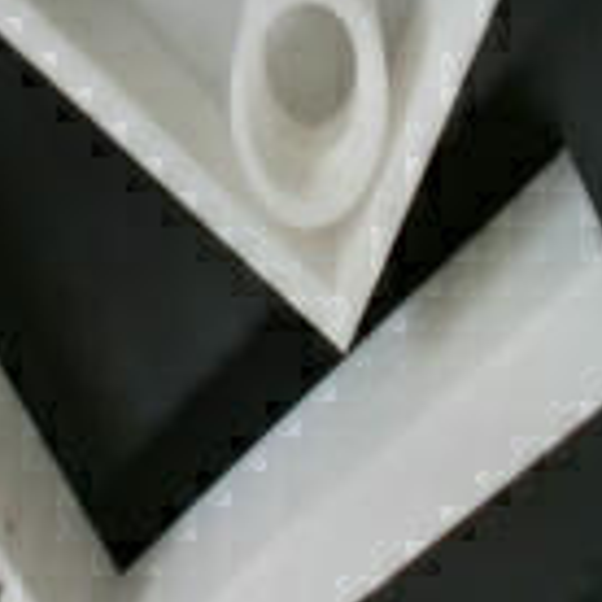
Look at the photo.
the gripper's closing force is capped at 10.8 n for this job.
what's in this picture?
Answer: a blurry close-up of a white angular piece with a ring-shaped opening, its pointed corner by a white bar, against a dark background.
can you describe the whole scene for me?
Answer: a white piece with raised edges comes down to a point from the top, and a rounded tube with a hole sits inside its corner. below it, a thick white bar runs diagonally and meets another white edge at the lower left. the areas around and between them are dark, and the image is quite blurry and blocky.
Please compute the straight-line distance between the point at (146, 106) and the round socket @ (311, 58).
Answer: about 44 millimetres
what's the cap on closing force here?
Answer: it's capped at 10.8 n.
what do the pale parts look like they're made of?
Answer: probably white plastic
